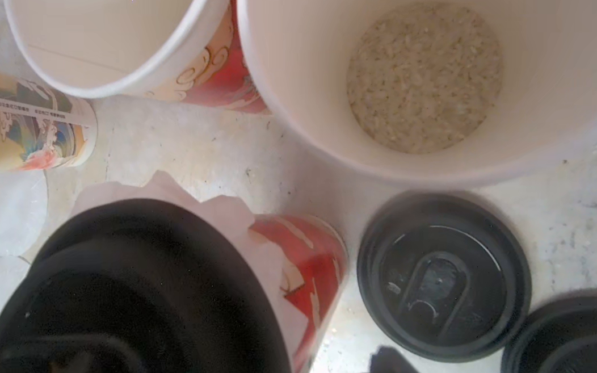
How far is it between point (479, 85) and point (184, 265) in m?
0.157

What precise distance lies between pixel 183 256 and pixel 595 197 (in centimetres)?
22.8

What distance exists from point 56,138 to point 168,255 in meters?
0.242

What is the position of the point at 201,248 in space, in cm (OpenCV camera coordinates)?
(-2.4, 1.4, 9.2)

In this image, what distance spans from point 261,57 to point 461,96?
12.6cm

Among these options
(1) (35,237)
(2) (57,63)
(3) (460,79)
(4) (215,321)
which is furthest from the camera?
(1) (35,237)

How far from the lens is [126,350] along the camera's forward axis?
0.275 ft

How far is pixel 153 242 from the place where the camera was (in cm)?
9.3

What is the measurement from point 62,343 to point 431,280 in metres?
0.195

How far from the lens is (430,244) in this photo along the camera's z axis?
23.3cm

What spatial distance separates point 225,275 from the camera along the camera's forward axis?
0.295 ft

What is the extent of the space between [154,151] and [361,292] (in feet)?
0.605

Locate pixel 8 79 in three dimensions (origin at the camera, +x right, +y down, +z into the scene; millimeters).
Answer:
(-202, -69, 232)

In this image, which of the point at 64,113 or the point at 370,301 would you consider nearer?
the point at 370,301

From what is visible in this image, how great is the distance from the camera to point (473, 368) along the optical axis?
24.7 cm

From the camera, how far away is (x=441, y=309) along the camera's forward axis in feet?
0.762

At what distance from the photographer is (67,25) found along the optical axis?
0.430 feet

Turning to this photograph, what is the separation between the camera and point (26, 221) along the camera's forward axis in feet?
1.093

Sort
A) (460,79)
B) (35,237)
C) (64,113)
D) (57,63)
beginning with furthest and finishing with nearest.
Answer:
(35,237) → (64,113) → (460,79) → (57,63)

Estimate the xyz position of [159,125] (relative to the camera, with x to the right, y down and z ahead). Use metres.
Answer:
(-0.115, -0.046, 0.295)

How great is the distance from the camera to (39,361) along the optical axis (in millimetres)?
91

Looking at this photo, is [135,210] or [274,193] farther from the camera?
[274,193]

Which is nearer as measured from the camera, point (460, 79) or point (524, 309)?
point (460, 79)
